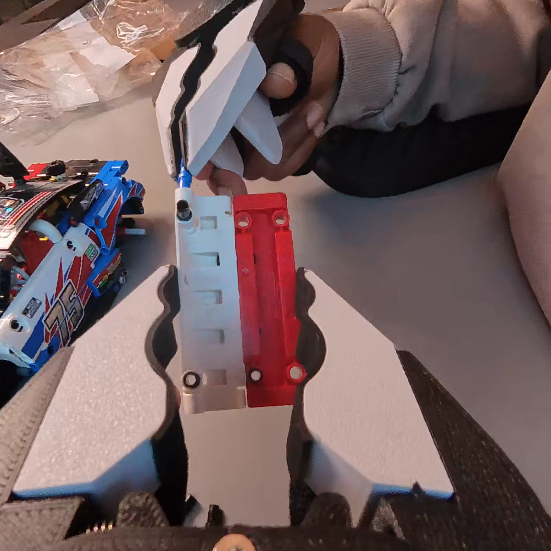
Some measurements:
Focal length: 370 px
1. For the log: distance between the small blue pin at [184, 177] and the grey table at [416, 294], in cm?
Close to 15.8 cm.
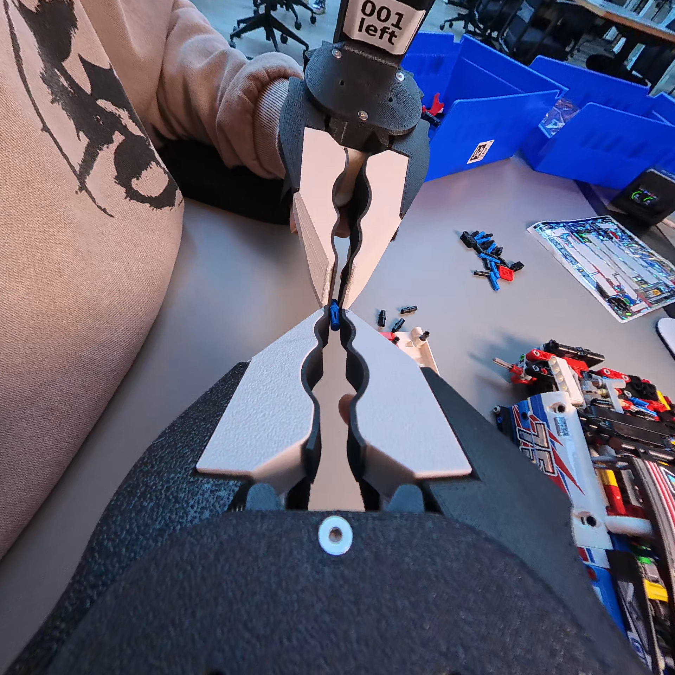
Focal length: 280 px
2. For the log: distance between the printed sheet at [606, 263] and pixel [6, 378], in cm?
Close to 56.8 cm.
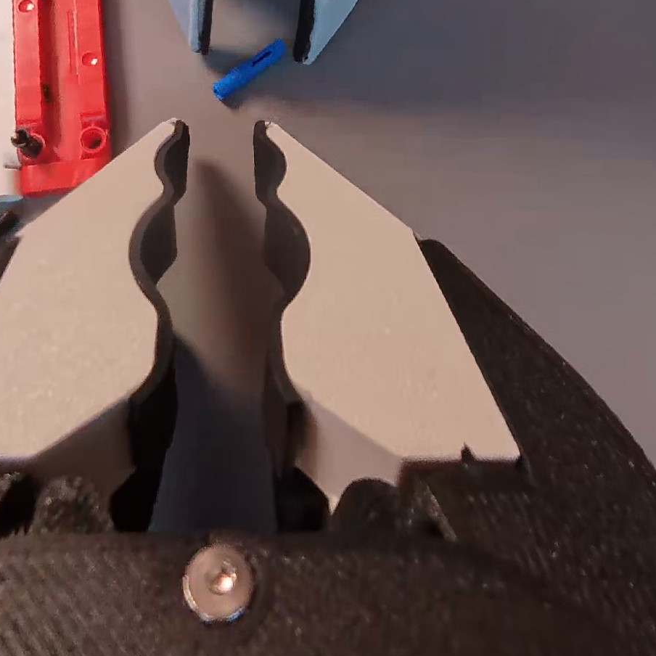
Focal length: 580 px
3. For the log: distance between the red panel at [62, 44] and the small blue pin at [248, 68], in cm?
Close to 5.4 cm.
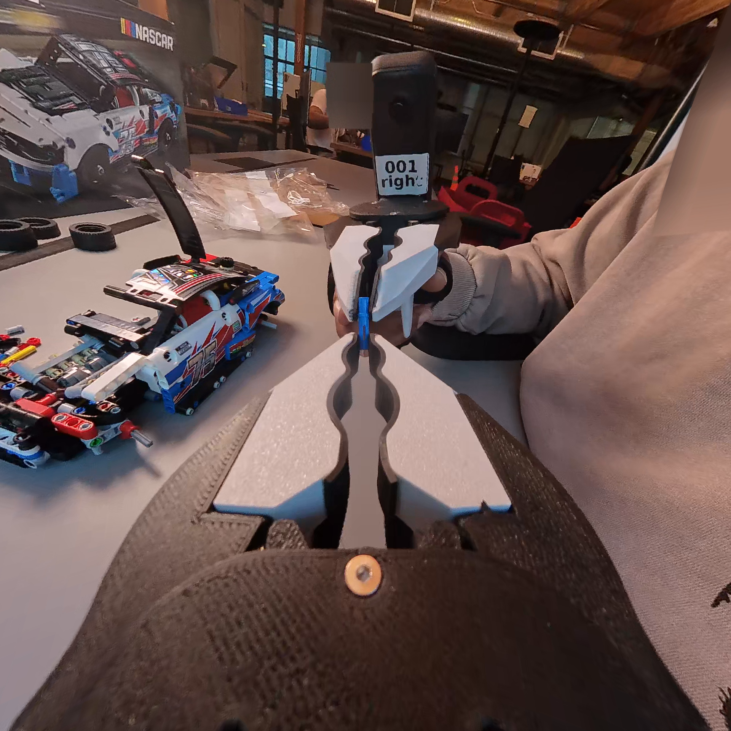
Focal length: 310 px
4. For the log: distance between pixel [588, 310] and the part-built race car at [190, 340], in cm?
Close to 32.5 cm.
